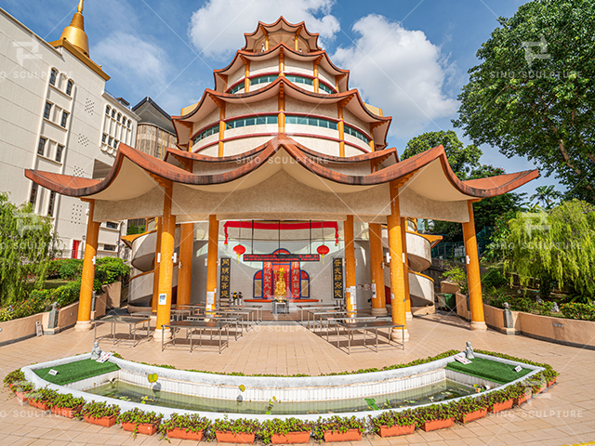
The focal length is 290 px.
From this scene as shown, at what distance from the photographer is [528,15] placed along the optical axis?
18.5 metres

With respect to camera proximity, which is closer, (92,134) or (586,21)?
(586,21)

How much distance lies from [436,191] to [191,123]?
57.2 feet

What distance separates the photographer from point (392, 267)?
1169cm

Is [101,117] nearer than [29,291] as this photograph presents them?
No

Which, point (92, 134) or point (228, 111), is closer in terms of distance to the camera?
point (228, 111)

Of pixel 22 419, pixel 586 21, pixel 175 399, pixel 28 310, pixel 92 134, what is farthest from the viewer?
pixel 92 134

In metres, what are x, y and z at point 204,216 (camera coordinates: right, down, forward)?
(-4.78, -0.37, 14.25)

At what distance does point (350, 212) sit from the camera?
1191 cm

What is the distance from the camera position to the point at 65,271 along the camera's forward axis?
21.1 m

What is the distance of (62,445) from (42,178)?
38.6 feet

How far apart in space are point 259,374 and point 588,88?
22.9 meters

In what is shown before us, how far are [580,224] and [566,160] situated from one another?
10.6 meters

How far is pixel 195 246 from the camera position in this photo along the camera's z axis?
20.3 meters

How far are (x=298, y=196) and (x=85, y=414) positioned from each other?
9.10 metres

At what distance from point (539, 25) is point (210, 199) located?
2118 centimetres

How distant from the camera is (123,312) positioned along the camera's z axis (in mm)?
17556

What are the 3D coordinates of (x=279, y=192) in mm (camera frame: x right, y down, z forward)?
(-784, -1252, 11723)

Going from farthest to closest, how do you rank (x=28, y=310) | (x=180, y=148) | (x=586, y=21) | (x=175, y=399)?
1. (x=180, y=148)
2. (x=586, y=21)
3. (x=28, y=310)
4. (x=175, y=399)

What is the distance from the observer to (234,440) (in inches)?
185

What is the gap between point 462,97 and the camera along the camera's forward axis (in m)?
33.6

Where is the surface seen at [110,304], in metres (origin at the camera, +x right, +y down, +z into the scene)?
(-13.11, 5.65, 19.21)

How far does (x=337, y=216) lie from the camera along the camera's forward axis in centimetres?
1630
